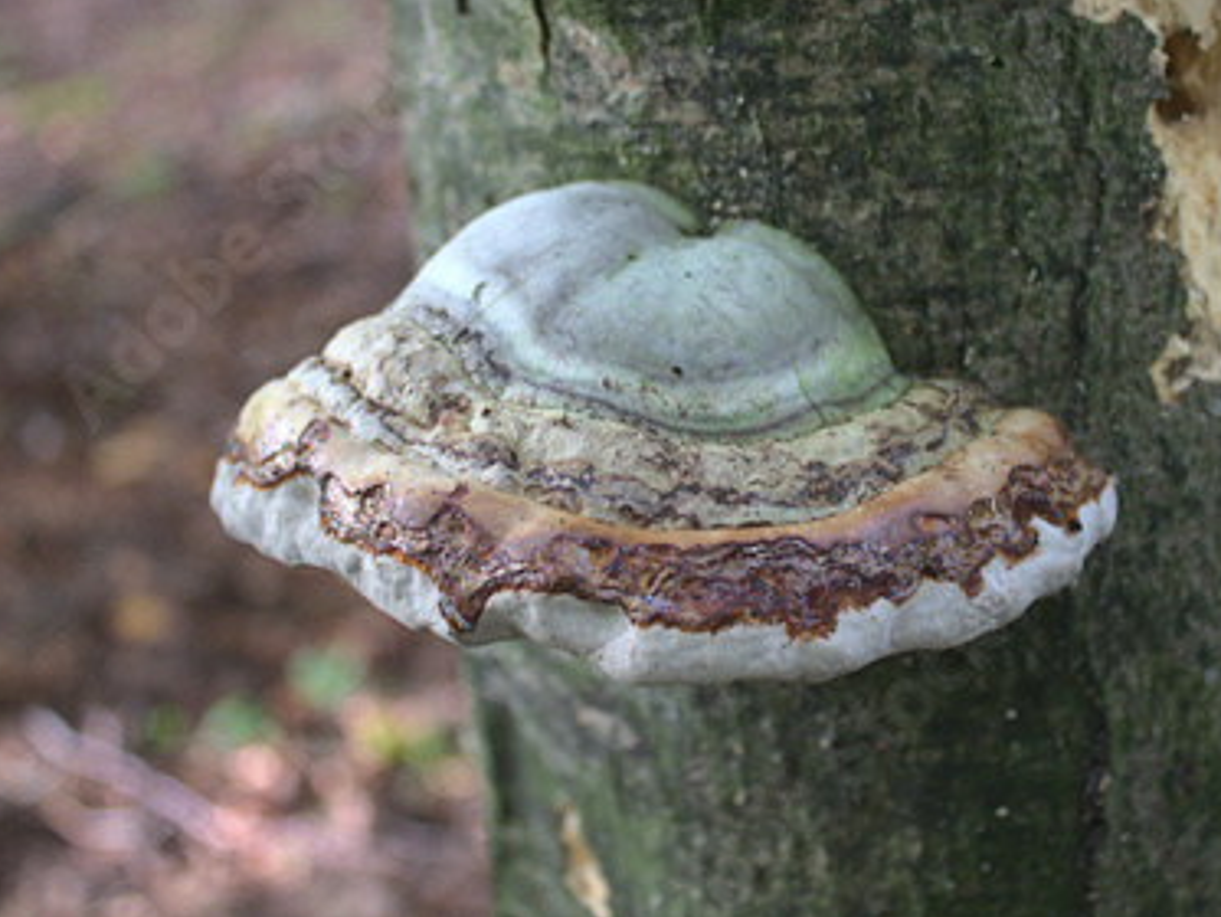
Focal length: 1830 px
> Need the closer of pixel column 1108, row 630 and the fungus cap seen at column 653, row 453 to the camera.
The fungus cap seen at column 653, row 453, it seems.
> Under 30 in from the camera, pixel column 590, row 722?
Yes.
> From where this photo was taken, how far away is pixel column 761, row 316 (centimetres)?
Maybe 42.0 cm.
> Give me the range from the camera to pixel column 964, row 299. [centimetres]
Depth: 44.6 cm.
